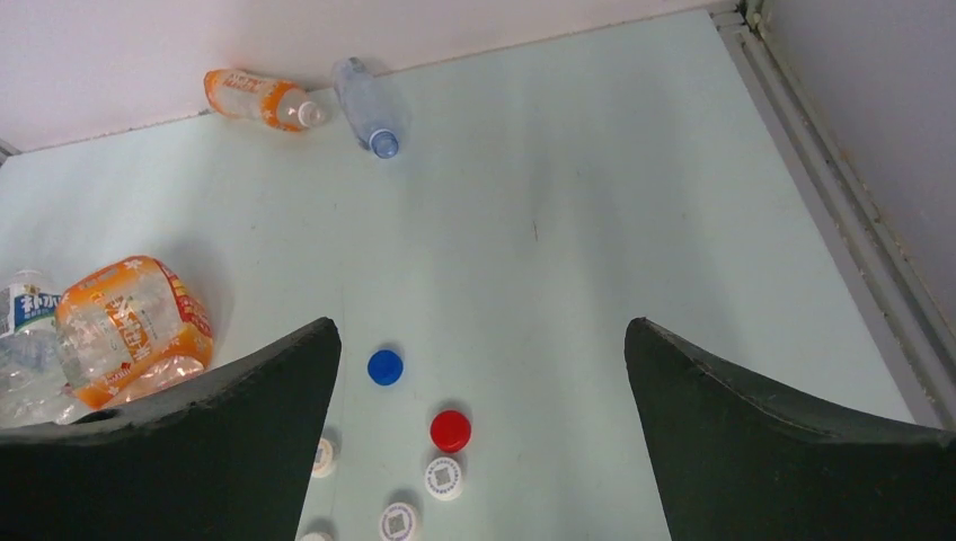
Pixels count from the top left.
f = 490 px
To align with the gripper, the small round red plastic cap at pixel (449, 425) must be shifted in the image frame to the right.
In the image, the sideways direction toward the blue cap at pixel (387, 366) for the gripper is left.
